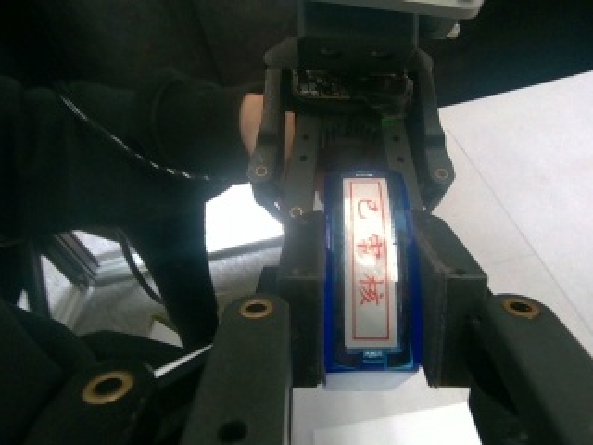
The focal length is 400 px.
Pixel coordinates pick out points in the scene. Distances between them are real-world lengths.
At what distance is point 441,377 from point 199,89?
25.9 cm

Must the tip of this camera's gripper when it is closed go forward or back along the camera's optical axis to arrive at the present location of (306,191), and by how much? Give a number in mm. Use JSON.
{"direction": "forward", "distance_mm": 43}

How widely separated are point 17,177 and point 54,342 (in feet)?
0.41

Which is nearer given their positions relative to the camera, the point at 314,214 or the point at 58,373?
the point at 314,214

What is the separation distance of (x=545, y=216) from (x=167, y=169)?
1.004 feet

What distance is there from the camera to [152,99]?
0.950 ft

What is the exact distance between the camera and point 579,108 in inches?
16.15

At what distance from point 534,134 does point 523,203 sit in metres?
0.11

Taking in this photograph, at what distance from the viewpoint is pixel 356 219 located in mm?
92

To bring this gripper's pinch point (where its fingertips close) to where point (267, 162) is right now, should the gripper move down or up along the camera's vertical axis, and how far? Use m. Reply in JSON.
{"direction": "up", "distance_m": 0.031}

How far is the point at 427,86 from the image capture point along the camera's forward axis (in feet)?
0.54

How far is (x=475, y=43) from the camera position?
1014 millimetres

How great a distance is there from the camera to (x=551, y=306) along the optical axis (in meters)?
0.26

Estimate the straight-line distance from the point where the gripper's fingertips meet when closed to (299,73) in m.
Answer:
0.09

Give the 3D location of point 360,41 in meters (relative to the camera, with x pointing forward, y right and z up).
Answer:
(0.146, 0.024, 0.066)

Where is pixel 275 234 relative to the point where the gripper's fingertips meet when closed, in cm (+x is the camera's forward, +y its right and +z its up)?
(132.7, -8.9, -3.6)

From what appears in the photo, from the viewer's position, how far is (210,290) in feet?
1.74

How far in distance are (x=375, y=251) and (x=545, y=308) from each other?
0.04 metres

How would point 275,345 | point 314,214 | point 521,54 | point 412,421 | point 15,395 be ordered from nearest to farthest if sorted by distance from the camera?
1. point 275,345
2. point 314,214
3. point 412,421
4. point 15,395
5. point 521,54

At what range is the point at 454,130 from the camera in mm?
439

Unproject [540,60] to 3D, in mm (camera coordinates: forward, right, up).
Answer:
(990, 632, 421)

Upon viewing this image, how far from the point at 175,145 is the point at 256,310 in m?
0.24

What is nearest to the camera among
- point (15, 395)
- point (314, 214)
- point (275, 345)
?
point (275, 345)

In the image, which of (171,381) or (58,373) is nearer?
(171,381)

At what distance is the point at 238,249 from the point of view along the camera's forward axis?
57.49 inches

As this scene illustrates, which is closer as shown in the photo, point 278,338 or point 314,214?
point 278,338

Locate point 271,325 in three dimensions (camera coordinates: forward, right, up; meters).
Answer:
(0.067, -0.004, -0.017)
